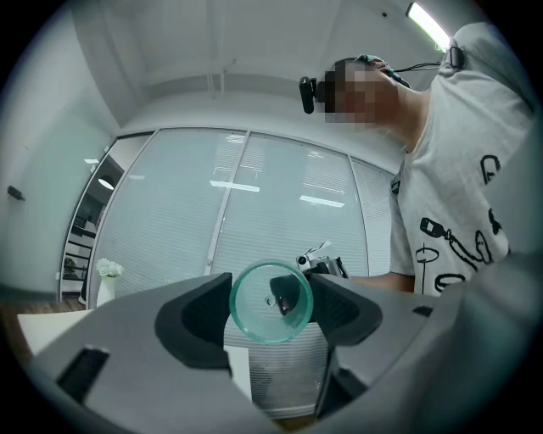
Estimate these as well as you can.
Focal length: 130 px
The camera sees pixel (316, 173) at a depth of one hundred eight centimetres.
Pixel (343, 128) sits one hundred fifty-five centimetres from the camera.
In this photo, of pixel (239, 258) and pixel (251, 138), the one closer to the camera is pixel (239, 258).
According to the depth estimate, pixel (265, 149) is one hundred nine centimetres from the camera.
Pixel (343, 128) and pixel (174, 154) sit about two hundred sixteen centimetres from each other.
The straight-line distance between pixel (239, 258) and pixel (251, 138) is one hundred eight centimetres.
